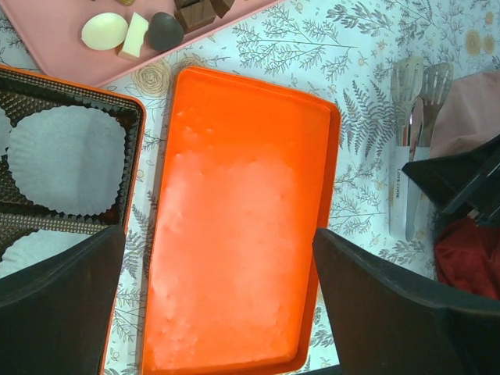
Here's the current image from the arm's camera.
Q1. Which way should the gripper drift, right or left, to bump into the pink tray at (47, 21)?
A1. left

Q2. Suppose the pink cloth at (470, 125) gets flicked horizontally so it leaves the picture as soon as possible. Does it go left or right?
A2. right

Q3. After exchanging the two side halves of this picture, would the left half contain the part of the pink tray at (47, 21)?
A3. no

